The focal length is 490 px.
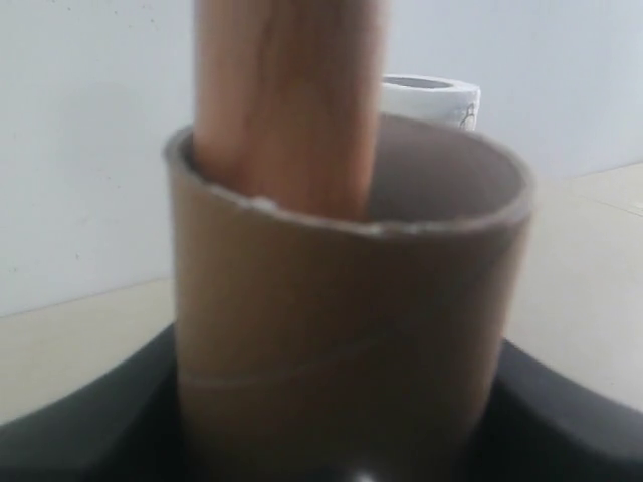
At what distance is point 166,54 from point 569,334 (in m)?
0.467

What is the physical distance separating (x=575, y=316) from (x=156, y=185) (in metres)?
0.448

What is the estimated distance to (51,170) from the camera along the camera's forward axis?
44.1 centimetres

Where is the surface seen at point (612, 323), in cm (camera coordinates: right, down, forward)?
(29.6, 10.6, 50.5)

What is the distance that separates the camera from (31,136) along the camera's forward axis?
1.385 feet

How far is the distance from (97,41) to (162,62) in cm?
5.6

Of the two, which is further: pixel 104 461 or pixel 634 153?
pixel 634 153

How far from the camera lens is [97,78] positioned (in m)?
0.434

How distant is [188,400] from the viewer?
8.7cm

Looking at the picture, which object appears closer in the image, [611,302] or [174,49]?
[174,49]

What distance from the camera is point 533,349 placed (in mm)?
460

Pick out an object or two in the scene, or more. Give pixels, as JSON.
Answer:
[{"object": "pole", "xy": [286, 100]}, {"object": "tube", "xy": [342, 312]}]

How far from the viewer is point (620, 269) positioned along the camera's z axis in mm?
616

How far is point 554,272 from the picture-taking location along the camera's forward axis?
0.603 meters

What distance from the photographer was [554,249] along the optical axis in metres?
0.663

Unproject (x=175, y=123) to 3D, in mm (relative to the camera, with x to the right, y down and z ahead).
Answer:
(-141, -94, 487)

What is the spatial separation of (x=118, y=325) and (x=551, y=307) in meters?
0.440

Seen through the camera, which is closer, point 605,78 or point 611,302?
point 611,302
